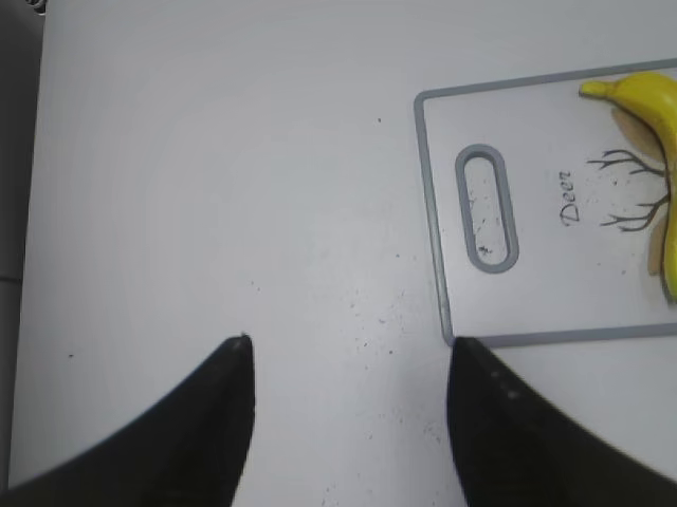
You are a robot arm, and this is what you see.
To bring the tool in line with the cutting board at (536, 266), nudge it right.
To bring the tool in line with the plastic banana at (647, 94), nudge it right.
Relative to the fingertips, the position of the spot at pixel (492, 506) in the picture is lower.
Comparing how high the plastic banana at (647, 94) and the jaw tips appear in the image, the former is higher.
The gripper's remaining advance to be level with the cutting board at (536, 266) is 11.0 inches.
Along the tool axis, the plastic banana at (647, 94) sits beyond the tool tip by 12.5 inches.
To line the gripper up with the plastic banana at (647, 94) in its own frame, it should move 9.1 inches to the right and 1.4 inches up.
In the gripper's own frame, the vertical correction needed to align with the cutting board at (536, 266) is 3.7 inches down.
